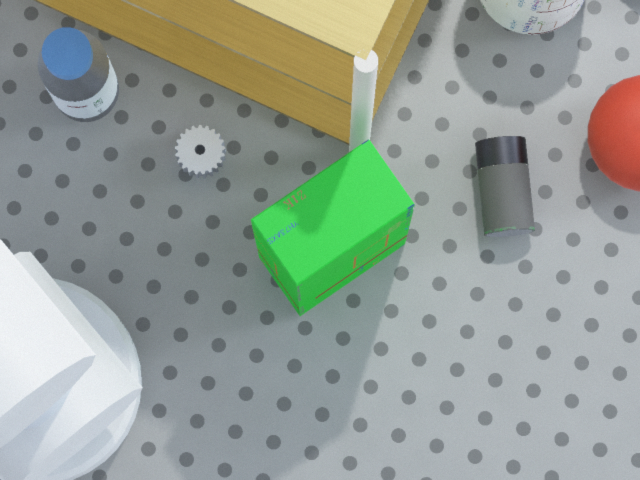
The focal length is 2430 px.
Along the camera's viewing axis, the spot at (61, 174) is 159 cm out.
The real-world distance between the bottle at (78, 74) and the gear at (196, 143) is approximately 12 cm.
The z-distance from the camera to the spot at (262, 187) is 159 cm.
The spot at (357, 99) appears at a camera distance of 139 cm.
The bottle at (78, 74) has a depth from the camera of 148 cm.
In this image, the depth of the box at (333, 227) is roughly 140 cm.
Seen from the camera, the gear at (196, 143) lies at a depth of 157 cm.
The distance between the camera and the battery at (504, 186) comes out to 155 cm.
